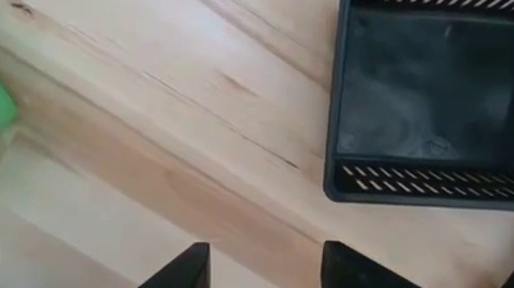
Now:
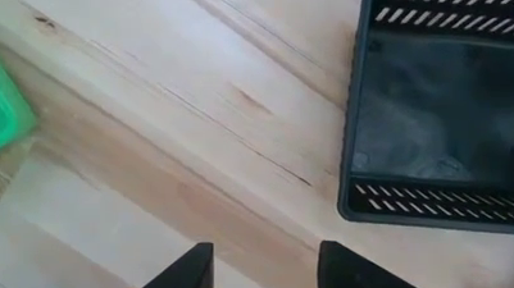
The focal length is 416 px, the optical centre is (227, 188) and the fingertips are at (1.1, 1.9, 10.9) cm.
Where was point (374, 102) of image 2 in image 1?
[359, 83]
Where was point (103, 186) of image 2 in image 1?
[88, 175]
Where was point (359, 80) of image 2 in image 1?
[341, 58]
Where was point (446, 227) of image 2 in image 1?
[434, 205]
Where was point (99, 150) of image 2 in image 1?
[82, 138]
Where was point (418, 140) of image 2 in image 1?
[406, 120]
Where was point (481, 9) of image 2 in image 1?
out of view
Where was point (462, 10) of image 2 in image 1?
out of view
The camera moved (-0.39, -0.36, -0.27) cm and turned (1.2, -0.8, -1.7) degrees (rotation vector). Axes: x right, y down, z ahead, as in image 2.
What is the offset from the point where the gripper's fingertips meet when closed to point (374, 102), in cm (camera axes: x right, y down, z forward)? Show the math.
In image 1: (359, 83)
Lens distortion: small
With the camera's turn undone = (359, 83) rotated by (-1.2, 0.8, 1.7) degrees = (368, 96)
Parallax in x = 368 - 374 = -6 px, too small to triangulate
Depth by eye ~ 23.5 cm
Right of the camera = (x - centre x) * depth / focal length = (374 - 227) * 23.5 / 416 = 8.3 cm
Down from the camera = (y - centre y) * depth / focal length = (102 - 188) * 23.5 / 416 = -4.9 cm
Offset = (right, down, depth) - fingertips = (8.3, -4.9, 23.5) - (1.1, 1.9, 10.9) = (7.2, -6.8, 12.6) cm
Between the fingers? no
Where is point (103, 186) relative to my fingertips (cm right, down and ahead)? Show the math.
In image 1: (88, 175)
Lens distortion: small
With the camera's turn undone = (88, 175) rotated by (-1.2, 0.8, 1.7) degrees = (95, 180)
Parallax in x = 95 - 103 = -8 px, too small to triangulate
Depth by eye ~ 23.9 cm
Right of the camera = (x - centre x) * depth / focal length = (103 - 227) * 23.9 / 416 = -7.1 cm
Down from the camera = (y - centre y) * depth / focal length = (186 - 188) * 23.9 / 416 = -0.1 cm
Offset = (right, down, depth) - fingertips = (-7.1, -0.1, 23.9) - (1.1, 1.9, 10.9) = (-8.2, -2.0, 13.0) cm
Between the fingers? no
